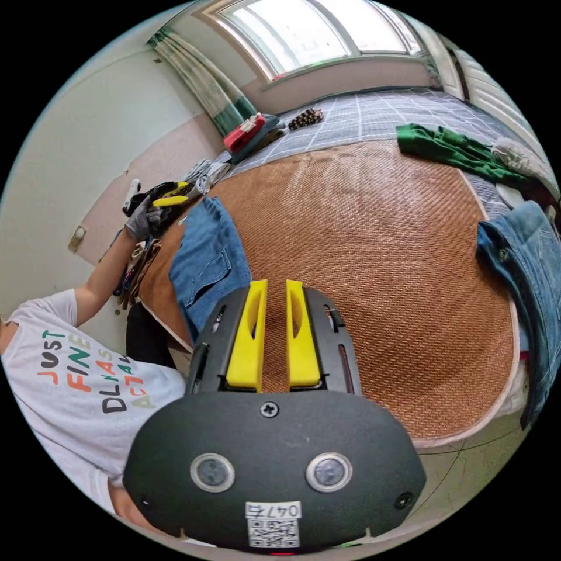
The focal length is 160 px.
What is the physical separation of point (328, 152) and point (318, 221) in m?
0.352

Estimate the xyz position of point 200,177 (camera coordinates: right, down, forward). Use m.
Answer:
(-0.487, -0.633, 0.781)

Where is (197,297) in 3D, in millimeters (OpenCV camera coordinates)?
(-198, 28, 352)

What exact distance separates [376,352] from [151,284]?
807 millimetres

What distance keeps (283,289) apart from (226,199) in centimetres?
51.6

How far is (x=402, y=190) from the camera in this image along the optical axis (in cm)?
24.8

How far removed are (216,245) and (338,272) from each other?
31.7 centimetres

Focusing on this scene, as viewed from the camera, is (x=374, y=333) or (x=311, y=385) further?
(x=374, y=333)

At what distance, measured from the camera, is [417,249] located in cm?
19.8

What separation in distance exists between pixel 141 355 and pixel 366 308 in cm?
77.4

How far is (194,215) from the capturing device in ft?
1.943

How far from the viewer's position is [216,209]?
497 mm

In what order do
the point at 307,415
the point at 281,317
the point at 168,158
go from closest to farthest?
the point at 307,415
the point at 281,317
the point at 168,158

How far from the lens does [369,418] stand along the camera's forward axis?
0.133 feet

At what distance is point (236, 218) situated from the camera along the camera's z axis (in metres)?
0.464

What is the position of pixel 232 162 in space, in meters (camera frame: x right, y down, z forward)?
(-0.296, -0.711, 0.776)

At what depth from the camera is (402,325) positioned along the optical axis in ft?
0.565

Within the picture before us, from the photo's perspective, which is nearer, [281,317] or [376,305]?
[376,305]

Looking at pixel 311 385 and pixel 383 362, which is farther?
pixel 383 362

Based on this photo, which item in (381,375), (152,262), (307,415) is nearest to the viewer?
(307,415)

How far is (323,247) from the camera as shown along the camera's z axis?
27.8 centimetres

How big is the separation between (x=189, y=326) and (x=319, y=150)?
2.239ft

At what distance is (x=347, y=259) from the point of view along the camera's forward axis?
0.814 ft
